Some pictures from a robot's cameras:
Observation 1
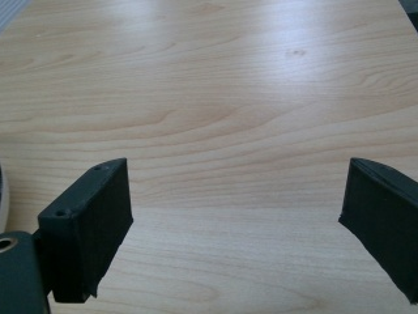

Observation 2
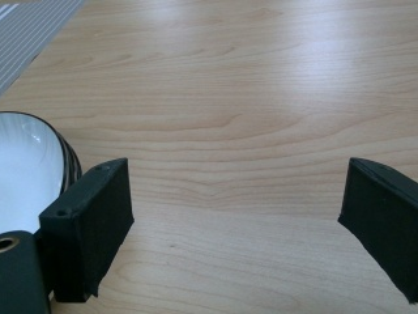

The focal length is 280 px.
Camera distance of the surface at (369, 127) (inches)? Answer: 7.7 inches.
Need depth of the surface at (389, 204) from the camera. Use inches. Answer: 2.9 inches.
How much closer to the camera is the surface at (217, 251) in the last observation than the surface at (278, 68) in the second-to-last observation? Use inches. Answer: 2.8 inches.
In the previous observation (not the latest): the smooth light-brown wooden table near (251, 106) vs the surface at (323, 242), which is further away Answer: The smooth light-brown wooden table near (251, 106).
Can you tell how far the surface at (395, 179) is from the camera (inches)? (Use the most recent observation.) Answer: 2.9 inches.
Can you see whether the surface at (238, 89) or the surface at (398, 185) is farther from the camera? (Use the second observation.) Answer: The surface at (238, 89).
